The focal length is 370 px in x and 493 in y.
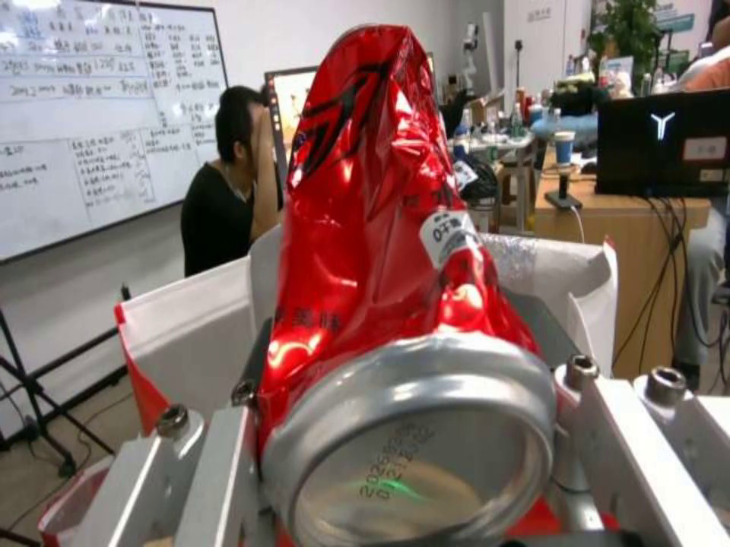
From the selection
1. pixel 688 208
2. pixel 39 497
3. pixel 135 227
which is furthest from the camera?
pixel 135 227

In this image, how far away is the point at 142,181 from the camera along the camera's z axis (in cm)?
224.4

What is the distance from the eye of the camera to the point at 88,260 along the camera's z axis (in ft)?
7.482

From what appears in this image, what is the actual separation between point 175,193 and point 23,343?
101.2cm

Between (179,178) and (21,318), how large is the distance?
1015mm

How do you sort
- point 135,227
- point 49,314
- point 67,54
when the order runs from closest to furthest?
point 67,54 < point 49,314 < point 135,227

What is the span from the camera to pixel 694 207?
1086 mm

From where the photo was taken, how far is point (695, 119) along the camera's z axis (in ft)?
3.603

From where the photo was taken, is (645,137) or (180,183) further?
(180,183)

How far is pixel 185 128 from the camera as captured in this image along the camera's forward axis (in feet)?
7.808

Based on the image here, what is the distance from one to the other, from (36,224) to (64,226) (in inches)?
4.36

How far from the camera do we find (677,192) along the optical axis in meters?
1.150

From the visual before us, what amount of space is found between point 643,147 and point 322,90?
4.629ft

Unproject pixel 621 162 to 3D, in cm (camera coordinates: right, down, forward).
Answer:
(85.3, -29.2, 121.2)

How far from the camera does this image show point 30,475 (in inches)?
67.43

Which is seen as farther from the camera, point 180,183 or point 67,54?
point 180,183

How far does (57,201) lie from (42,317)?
0.549 m

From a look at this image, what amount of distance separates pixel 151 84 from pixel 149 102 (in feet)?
0.267

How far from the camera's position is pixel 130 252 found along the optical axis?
2461 mm

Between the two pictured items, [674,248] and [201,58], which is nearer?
[674,248]

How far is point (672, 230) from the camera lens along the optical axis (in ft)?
3.637

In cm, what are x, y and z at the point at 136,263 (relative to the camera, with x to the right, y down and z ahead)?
(-151.1, -9.2, 250.1)

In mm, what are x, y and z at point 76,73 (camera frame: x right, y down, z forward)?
(-1477, -812, 1923)
